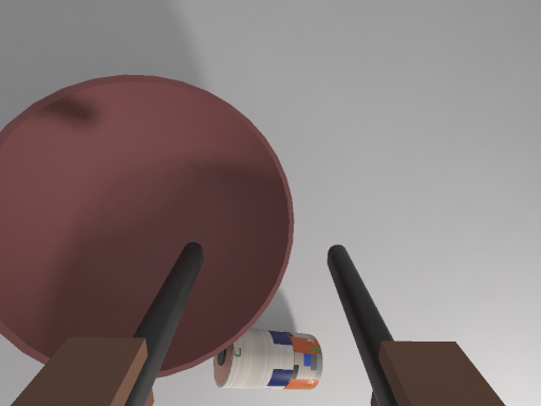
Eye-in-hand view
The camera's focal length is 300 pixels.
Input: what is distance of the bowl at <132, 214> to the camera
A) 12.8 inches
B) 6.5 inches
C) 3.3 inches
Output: B
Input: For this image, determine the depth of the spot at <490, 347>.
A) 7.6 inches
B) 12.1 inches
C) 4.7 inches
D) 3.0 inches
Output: B
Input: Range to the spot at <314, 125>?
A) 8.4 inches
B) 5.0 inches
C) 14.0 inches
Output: A
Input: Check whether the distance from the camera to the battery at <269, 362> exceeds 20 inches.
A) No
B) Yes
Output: A
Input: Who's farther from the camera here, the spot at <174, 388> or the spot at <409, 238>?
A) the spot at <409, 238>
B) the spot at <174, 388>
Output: A
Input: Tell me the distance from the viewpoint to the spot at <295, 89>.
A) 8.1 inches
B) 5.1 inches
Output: A
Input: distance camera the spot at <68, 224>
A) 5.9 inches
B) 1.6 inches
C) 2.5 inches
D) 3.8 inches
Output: A
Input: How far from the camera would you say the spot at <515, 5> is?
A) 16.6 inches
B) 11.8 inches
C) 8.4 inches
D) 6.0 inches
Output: B
